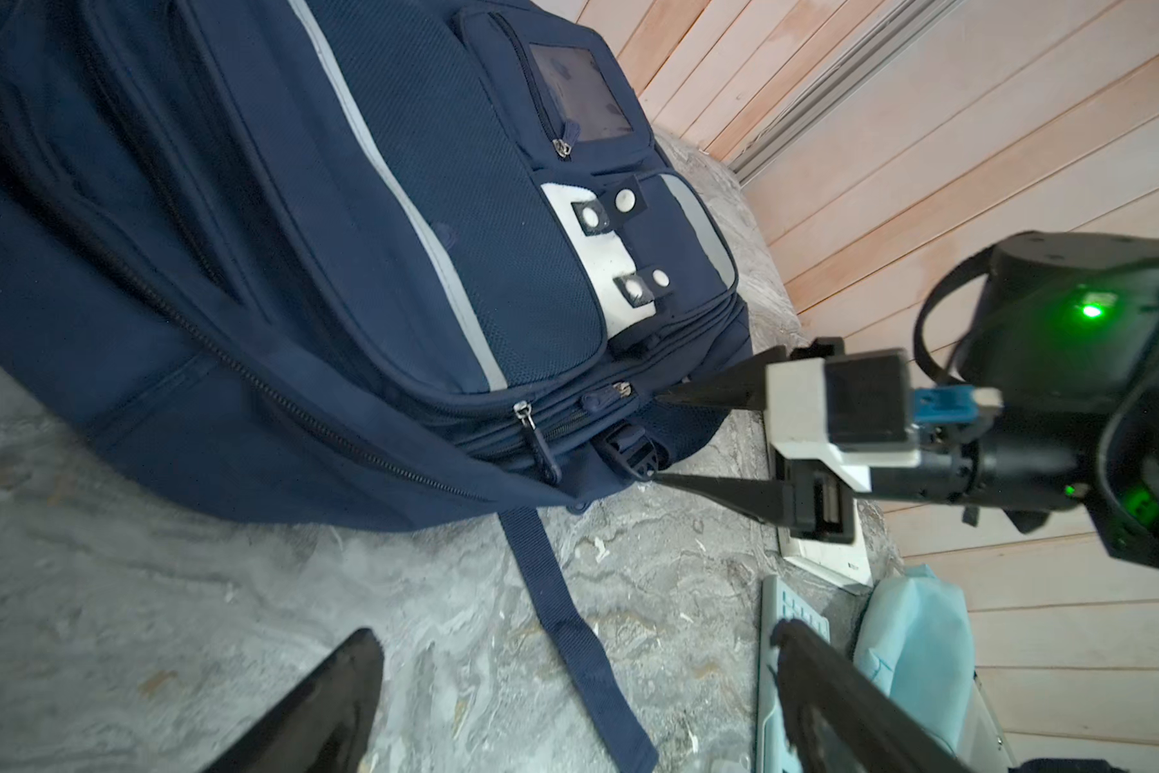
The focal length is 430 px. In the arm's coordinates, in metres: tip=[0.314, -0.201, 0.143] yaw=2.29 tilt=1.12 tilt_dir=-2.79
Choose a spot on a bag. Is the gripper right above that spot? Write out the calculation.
Bag: at (360, 269)
Spot straight below the gripper: (391, 660)
Gap right in the picture ~ -0.057 m
Gap up in the picture ~ 0.129 m
Picture right, in the arm's axes = (cos(yaw), sin(yaw)) = (cos(2.29), sin(2.29)) = (-0.659, 0.752)
Picture up, in the arm's axes = (-sin(yaw), cos(yaw)) = (-0.752, -0.659)
Move = gap right * picture right + gap up * picture up = -0.057 * (-0.659, 0.752) + 0.129 * (-0.752, -0.659) = (-0.059, -0.128) m
New position = tip + move = (0.314, -0.201) + (-0.059, -0.128) = (0.255, -0.329) m
Distance to move = sqrt((-0.059)**2 + (-0.128)**2) = 0.141 m
Lined up (within 0.02 m)? 0.141 >= 0.02, so no
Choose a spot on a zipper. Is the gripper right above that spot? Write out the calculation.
Zipper: at (562, 140)
Spot straight below the gripper: (391, 660)
Gap right in the picture ~ 0.039 m
Gap up in the picture ~ 0.303 m
Picture right, in the arm's axes = (cos(yaw), sin(yaw)) = (cos(2.29), sin(2.29)) = (-0.659, 0.752)
Picture up, in the arm's axes = (-sin(yaw), cos(yaw)) = (-0.752, -0.659)
Move = gap right * picture right + gap up * picture up = 0.039 * (-0.659, 0.752) + 0.303 * (-0.752, -0.659) = (-0.254, -0.170) m
New position = tip + move = (0.314, -0.201) + (-0.254, -0.170) = (0.060, -0.371) m
Distance to move = sqrt((-0.254)**2 + (-0.170)**2) = 0.306 m
Lined up (within 0.02 m)? 0.306 >= 0.02, so no
